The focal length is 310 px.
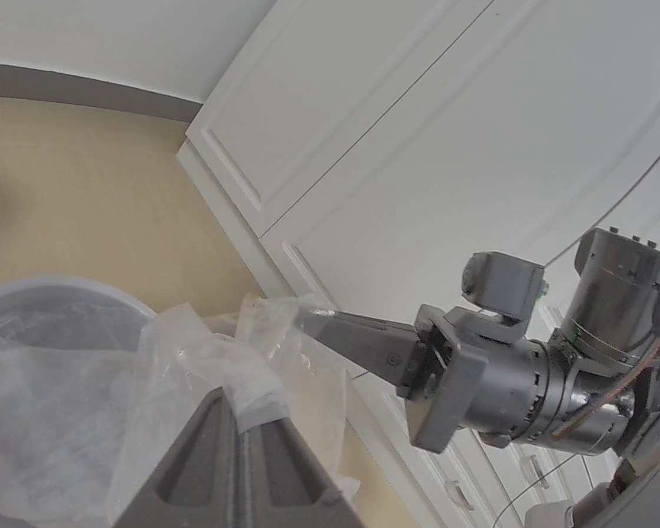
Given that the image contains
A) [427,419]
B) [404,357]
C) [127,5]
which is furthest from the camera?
[127,5]

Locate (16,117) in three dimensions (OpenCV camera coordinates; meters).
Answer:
(-0.703, -0.336, 0.401)

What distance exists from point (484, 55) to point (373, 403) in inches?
29.13

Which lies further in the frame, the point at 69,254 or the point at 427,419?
the point at 69,254

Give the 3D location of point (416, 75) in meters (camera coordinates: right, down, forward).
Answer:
(0.183, -0.347, 0.527)

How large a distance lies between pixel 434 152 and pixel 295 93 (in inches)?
12.80

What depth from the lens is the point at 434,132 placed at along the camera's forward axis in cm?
54.2

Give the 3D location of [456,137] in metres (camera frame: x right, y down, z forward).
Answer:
(0.239, -0.220, 0.531)

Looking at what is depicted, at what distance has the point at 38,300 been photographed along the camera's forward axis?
0.601 feet

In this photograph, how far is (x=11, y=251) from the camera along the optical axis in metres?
0.31

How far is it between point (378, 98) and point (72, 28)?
727 mm

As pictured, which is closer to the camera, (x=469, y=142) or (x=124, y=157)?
(x=469, y=142)

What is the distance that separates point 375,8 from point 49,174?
2.537 feet

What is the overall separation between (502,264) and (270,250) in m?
0.62

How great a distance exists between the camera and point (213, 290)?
646mm

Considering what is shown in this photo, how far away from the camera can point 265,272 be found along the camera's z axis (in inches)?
29.96

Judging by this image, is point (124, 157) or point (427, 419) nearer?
point (427, 419)

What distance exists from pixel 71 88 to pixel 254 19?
0.61 meters

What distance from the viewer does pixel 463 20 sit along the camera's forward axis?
1.535ft

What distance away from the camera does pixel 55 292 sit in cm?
19.3

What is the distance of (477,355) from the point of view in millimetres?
114

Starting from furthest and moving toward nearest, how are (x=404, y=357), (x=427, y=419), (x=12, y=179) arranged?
(x=12, y=179) > (x=404, y=357) > (x=427, y=419)

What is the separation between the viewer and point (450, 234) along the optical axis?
1.882ft
